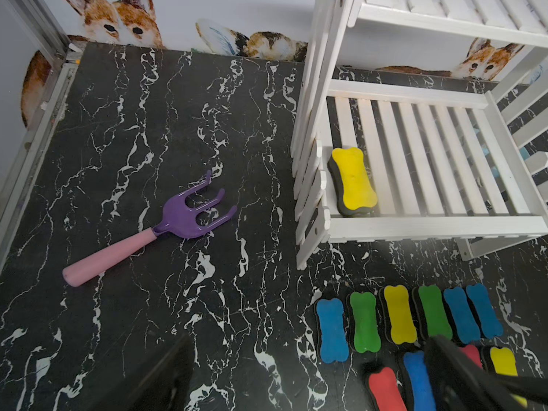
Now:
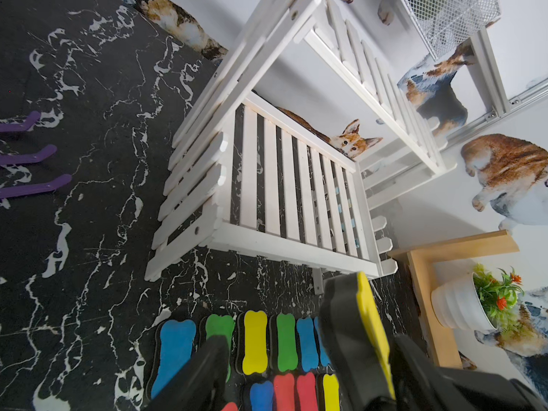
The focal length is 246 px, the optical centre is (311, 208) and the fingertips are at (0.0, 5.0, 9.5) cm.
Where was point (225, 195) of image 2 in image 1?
[331, 195]
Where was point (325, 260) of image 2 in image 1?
[458, 229]
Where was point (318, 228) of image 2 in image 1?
[443, 192]
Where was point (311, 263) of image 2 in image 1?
[440, 235]
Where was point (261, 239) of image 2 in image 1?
[376, 225]
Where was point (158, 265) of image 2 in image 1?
[303, 257]
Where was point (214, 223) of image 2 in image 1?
[325, 224]
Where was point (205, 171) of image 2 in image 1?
[313, 176]
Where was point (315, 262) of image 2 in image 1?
[444, 233]
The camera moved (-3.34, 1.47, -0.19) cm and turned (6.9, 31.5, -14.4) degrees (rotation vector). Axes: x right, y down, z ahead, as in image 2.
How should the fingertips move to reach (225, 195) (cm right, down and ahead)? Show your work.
In image 1: (331, 195)
Lens distortion: small
Corrected for the turn = (331, 195) rotated by (-6.9, -31.5, 14.4) degrees = (187, 213)
Shift in x = 187 - 225 = -38 px
Pixels from centre = 187 - 311 = -124 px
Depth = (focal length · move right - pixels from centre · move ahead) / shift = (246 · (-3.34) - (-124) · (-0.19)) / (-38) = (-821.64 - 23.56) / (-38) = -845.2 / (-38) = 22.2 cm
Right of the camera = (x - centre x) · depth / focal length = (225 - 311) · 22.2 / 246 = -7.8 cm
Down from the camera = (y - centre y) · depth / focal length = (195 - 208) · 22.2 / 246 = -1.2 cm
From the fingertips = (right, down, depth) - fingertips = (-7.8, -1.2, 22.2) - (0.0, 5.0, 9.5) = (-7.8, -6.2, 12.7) cm
If I closed now, would that point be between the fingertips? no
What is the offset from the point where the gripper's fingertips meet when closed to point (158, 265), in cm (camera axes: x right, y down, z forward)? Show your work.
In image 1: (303, 257)
Lens distortion: small
Corrected for the turn = (303, 257) rotated by (-6.9, -31.5, 14.4) degrees = (126, 279)
Shift in x = 126 - 158 = -32 px
Pixels from centre = 126 - 311 = -185 px
Depth = (focal length · move right - pixels from centre · move ahead) / shift = (246 · (-3.34) - (-185) · (-0.19)) / (-32) = (-821.64 - 35.15) / (-32) = -856.79 / (-32) = 26.8 cm
Right of the camera ≈ -16.5 cm
Down from the camera ≈ 5.8 cm
From the fingertips = (right, down, depth) - fingertips = (-16.5, 5.8, 26.8) - (0.0, 5.0, 9.5) = (-16.5, 0.8, 17.3) cm
If I closed now, would that point be between the fingertips? no
